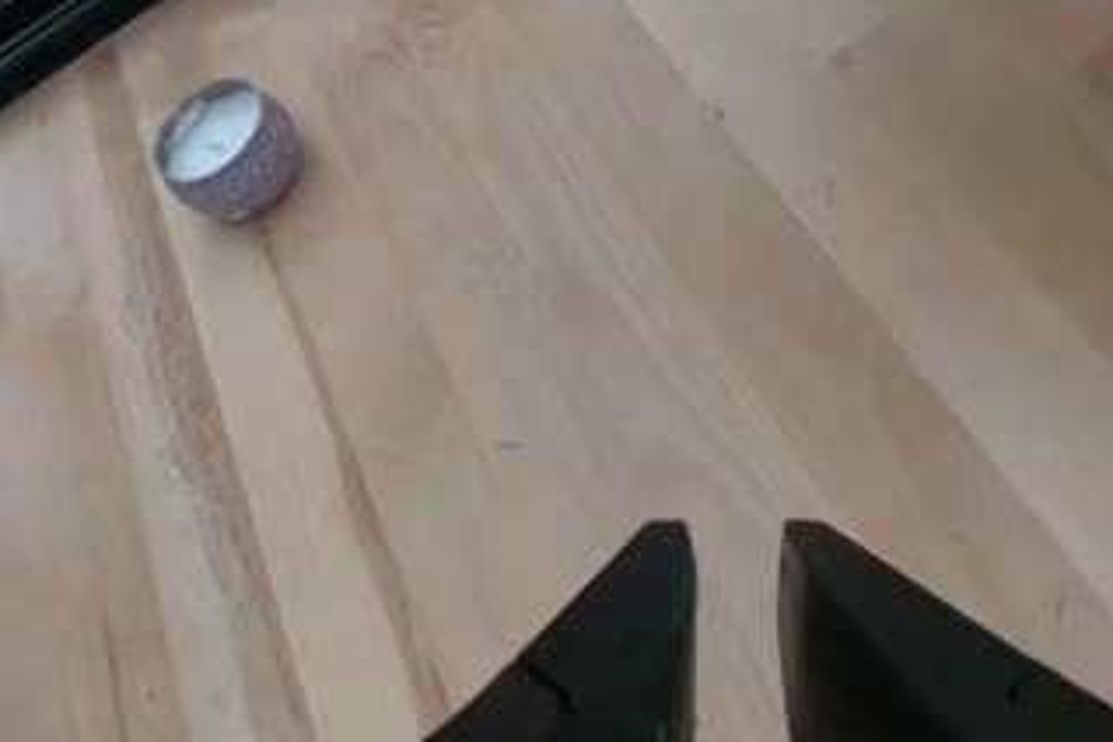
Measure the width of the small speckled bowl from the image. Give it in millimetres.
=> 60 millimetres
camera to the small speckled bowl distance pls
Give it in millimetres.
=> 491 millimetres
